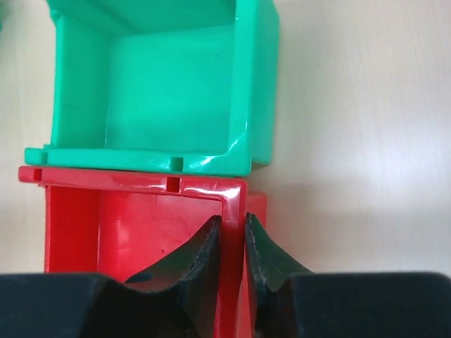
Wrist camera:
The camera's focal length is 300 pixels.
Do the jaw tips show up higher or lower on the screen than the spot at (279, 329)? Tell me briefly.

The jaw tips are higher in the image.

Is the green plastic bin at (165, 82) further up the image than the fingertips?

Yes.

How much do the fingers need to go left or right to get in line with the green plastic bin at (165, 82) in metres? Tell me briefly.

0.055m to the left.

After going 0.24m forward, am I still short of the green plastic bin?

No

